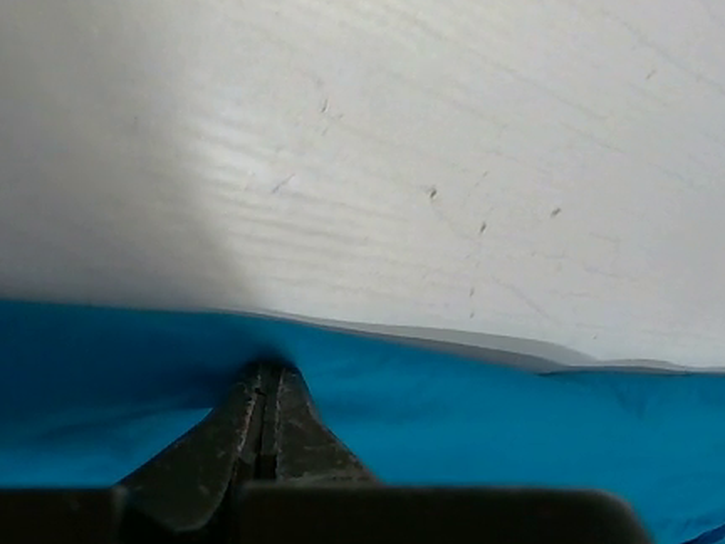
(1) How far is it from the surface at column 166, row 66 over to the surface at column 598, row 93? I need it in cm. Round it. Leave out the unit.
Solution: 9
(2) How far is it from the surface at column 333, row 195 over to the surface at column 645, row 282? I need it in cm. Round it. Leave out the unit.
Solution: 11
(3) How far is it from the surface at column 430, row 334 over to the surface at column 170, row 274? I need it in cm. Round it. Leave out the unit.
Solution: 7
(4) Of the surface at column 432, row 256 and the surface at column 333, row 195, which lies nearer to the camera?
Solution: surface at column 333, row 195
(5) Depth-wise, which is further back, the surface at column 645, row 282 or the surface at column 166, row 66?
Solution: surface at column 645, row 282
(6) The surface at column 598, row 93 — depth? I need it in cm. Round it. Leave out the unit.
Solution: 14
(7) Would you say the surface at column 170, row 274 sits under 6 cm away from the camera?
Solution: No
